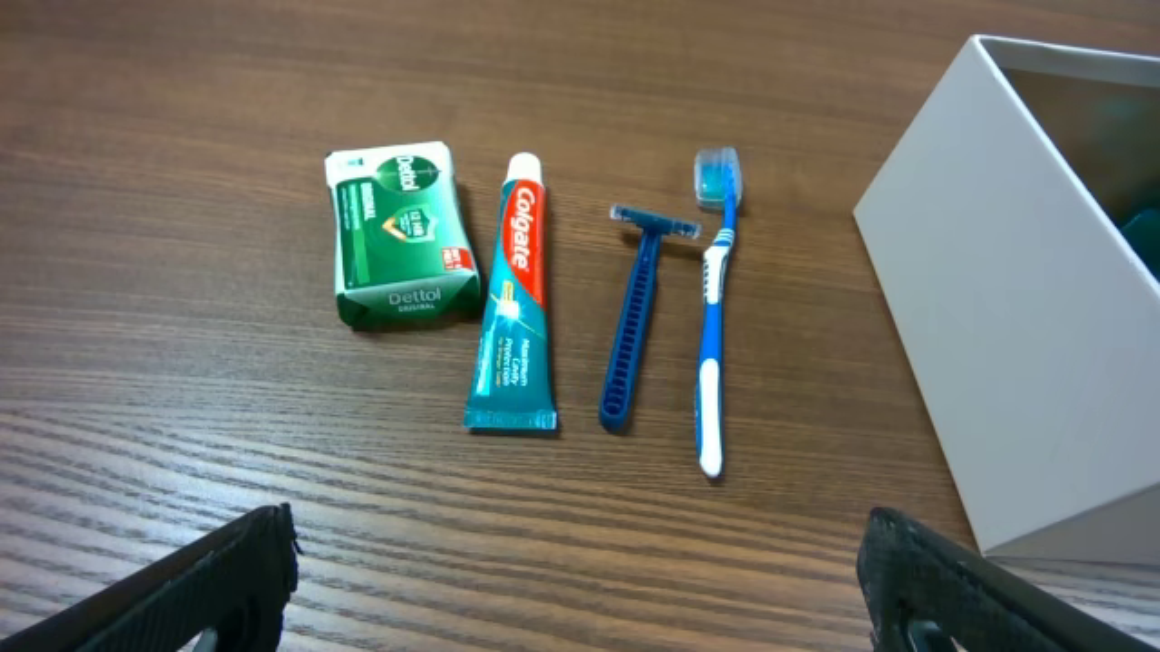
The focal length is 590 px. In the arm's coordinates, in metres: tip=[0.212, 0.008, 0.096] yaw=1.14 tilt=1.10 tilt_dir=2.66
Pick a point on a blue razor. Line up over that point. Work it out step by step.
Blue razor: pixel (658, 225)
Going straight down, the gripper lands at: (537, 643)
Error right in the picture ≈ 0.048 m
Error up in the picture ≈ 0.179 m
Picture right, in the arm's axes = (cos(yaw), sin(yaw)) = (cos(1.14), sin(1.14)) = (0.418, 0.909)
Picture up, in the arm's axes = (-sin(yaw), cos(yaw)) = (-0.909, 0.418)
Move = error right × picture right + error up × picture up = 0.048 × (0.418, 0.909) + 0.179 × (-0.909, 0.418) = (-0.143, 0.118) m
Goal = tip + move = (0.212, 0.008) + (-0.143, 0.118) = (0.069, 0.126) m
Distance to move = √((-0.143)² + 0.118²) = 0.185 m
Lined up already (within 0.02 m)? 0.185 ≥ 0.02, so no
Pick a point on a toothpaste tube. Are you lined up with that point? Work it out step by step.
Toothpaste tube: pixel (510, 401)
Going straight down, the gripper lands at: (537, 643)
Error right in the picture ≈ -0.016 m
Error up in the picture ≈ 0.082 m
Picture right, in the arm's axes = (cos(yaw), sin(yaw)) = (cos(1.14), sin(1.14)) = (0.418, 0.909)
Picture up, in the arm's axes = (-sin(yaw), cos(yaw)) = (-0.909, 0.418)
Move = error right × picture right + error up × picture up = -0.016 × (0.418, 0.909) + 0.082 × (-0.909, 0.418) = (-0.081, 0.020) m
Goal = tip + move = (0.212, 0.008) + (-0.081, 0.020) = (0.131, 0.028) m
Distance to move = √((-0.081)² + 0.020²) = 0.083 m
Lined up (within 0.02 m)? 0.083 ≥ 0.02, so no
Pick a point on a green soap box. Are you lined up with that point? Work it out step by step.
Green soap box: pixel (405, 261)
Going straight down, the gripper lands at: (537, 643)
Error right in the picture ≈ -0.061 m
Error up in the picture ≈ 0.131 m
Picture right, in the arm's axes = (cos(yaw), sin(yaw)) = (cos(1.14), sin(1.14)) = (0.418, 0.909)
Picture up, in the arm's axes = (-sin(yaw), cos(yaw)) = (-0.909, 0.418)
Move = error right × picture right + error up × picture up = -0.061 × (0.418, 0.909) + 0.131 × (-0.909, 0.418) = (-0.145, -0.001) m
Goal = tip + move = (0.212, 0.008) + (-0.145, -0.001) = (0.067, 0.007) m
Distance to move = √((-0.145)² + (-0.001)²) = 0.145 m
Lined up (within 0.02 m)? 0.145 ≥ 0.02, so no
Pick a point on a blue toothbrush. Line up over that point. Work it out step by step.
Blue toothbrush: pixel (715, 165)
Going straight down, the gripper lands at: (537, 643)
Error right in the picture ≈ 0.084 m
Error up in the picture ≈ 0.234 m
Picture right, in the arm's axes = (cos(yaw), sin(yaw)) = (cos(1.14), sin(1.14)) = (0.418, 0.909)
Picture up, in the arm's axes = (-sin(yaw), cos(yaw)) = (-0.909, 0.418)
Move = error right × picture right + error up × picture up = 0.084 × (0.418, 0.909) + 0.234 × (-0.909, 0.418) = (-0.178, 0.174) m
Goal = tip + move = (0.212, 0.008) + (-0.178, 0.174) = (0.034, 0.182) m
Distance to move = √((-0.178)² + 0.174²) = 0.249 m
Lined up already (within 0.02 m)? 0.249 ≥ 0.02, so no
